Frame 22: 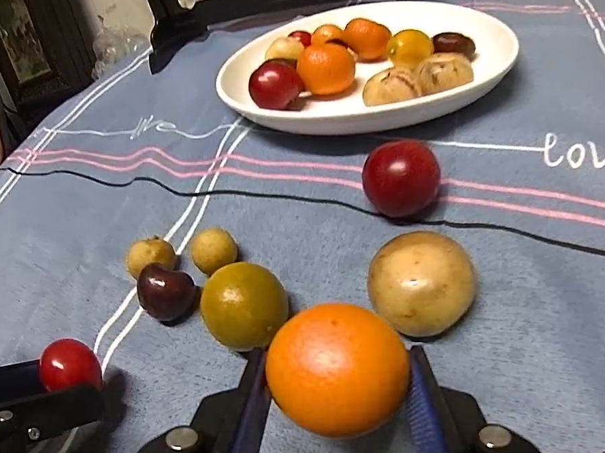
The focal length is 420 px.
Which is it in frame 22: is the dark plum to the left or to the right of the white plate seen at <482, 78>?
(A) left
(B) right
A
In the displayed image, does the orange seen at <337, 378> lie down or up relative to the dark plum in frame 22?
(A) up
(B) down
B
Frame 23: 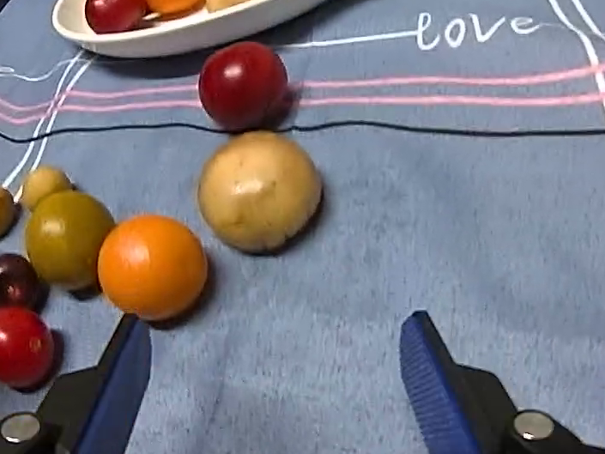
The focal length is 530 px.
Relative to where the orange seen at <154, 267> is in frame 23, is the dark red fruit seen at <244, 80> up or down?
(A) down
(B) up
B
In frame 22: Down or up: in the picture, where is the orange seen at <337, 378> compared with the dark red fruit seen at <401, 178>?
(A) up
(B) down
B
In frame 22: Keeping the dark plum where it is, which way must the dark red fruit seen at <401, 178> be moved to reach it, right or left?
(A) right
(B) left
B
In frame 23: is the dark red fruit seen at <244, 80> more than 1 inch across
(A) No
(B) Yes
B
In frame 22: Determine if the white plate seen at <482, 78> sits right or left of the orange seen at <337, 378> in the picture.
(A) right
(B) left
A
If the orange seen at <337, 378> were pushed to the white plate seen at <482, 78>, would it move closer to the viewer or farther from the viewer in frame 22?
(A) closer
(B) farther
B
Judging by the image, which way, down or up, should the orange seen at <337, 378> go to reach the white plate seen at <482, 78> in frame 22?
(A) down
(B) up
B
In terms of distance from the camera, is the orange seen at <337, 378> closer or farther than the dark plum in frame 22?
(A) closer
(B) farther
A
